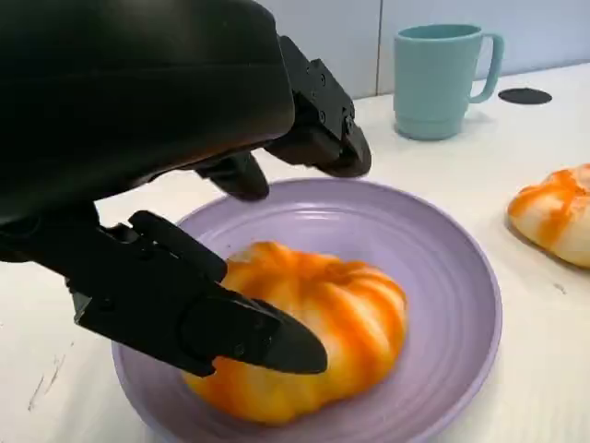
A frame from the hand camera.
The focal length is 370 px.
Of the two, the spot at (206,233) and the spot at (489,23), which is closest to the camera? The spot at (206,233)
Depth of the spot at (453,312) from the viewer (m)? 0.169 meters
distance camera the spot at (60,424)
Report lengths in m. 0.160 meters
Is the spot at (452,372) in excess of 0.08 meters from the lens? Yes
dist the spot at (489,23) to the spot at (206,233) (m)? 0.405 meters
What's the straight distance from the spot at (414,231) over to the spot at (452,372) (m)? 0.082 meters
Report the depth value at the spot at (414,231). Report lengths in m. 0.206 meters
